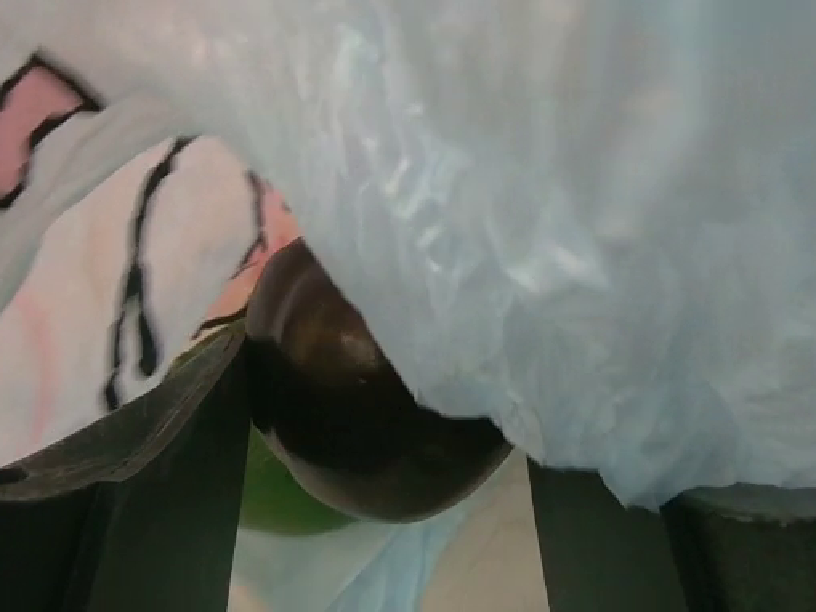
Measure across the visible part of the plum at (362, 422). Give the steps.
Physical size ≈ 5.3 cm
Edges: (247, 312), (451, 507)
Apparent size = √((451 − 247)² + (507 − 312)²) = 282 px
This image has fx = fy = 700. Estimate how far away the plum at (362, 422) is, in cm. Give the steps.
Distance = focal length × physical size ÷ apparent size = 700 × 5.3 ÷ 282 = 13.2 cm
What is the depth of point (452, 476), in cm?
12.7
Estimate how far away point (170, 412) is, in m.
0.097
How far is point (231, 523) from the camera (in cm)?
11.6
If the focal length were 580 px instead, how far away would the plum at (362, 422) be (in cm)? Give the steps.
Distance = focal length × physical size ÷ apparent size = 580 × 5.3 ÷ 282 = 10.9 cm
